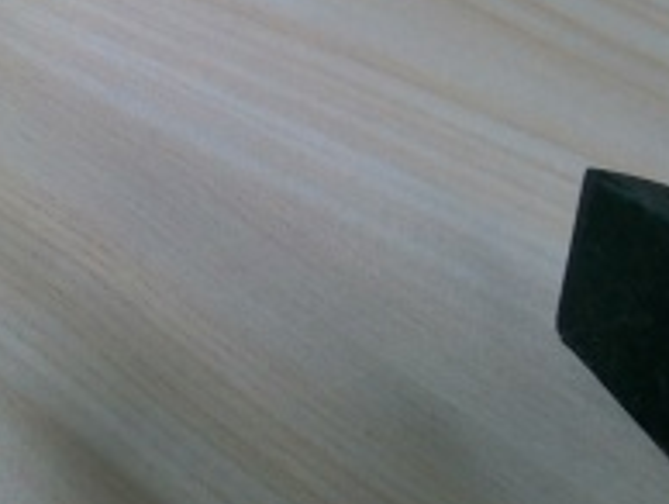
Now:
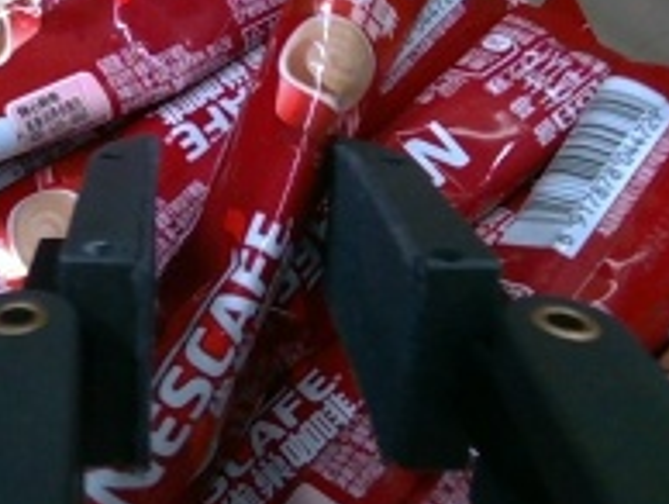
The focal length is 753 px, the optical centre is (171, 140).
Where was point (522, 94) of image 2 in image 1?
out of view
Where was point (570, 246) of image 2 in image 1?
out of view
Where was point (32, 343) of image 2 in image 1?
on the gripper
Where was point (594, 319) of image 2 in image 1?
on the gripper
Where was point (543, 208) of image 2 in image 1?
out of view
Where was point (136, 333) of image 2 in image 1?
on the gripper
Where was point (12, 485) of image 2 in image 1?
on the gripper
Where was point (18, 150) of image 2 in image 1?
out of view
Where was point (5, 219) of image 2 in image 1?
out of view
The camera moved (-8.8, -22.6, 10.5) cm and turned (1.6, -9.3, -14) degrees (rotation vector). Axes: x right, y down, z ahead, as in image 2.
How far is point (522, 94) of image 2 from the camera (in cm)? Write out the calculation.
Same point in image 1: out of view, so can't triangulate
Depth ≈ 12.1 cm
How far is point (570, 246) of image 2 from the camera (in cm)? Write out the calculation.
Same point in image 1: out of view, so can't triangulate
Depth ≈ 10.2 cm
